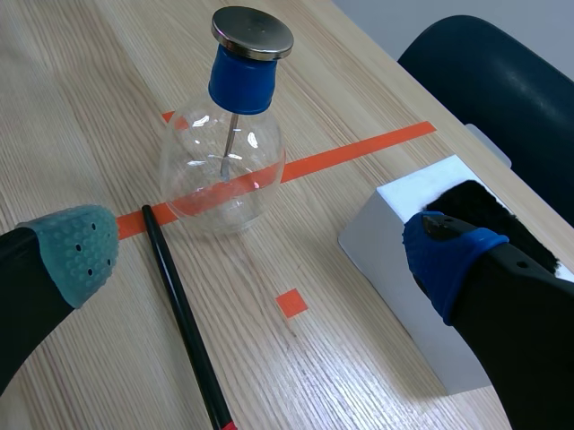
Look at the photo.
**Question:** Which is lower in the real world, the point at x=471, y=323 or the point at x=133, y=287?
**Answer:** the point at x=133, y=287

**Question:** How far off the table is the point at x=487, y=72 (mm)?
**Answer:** approximately 34 millimetres

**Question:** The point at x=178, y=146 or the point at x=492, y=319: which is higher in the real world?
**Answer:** the point at x=492, y=319

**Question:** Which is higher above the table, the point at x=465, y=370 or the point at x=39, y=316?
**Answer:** the point at x=39, y=316

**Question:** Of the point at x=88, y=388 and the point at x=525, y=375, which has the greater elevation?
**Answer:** the point at x=525, y=375

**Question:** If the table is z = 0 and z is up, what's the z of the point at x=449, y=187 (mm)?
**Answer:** approximately 79 millimetres

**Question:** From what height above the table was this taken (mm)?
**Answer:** approximately 255 millimetres

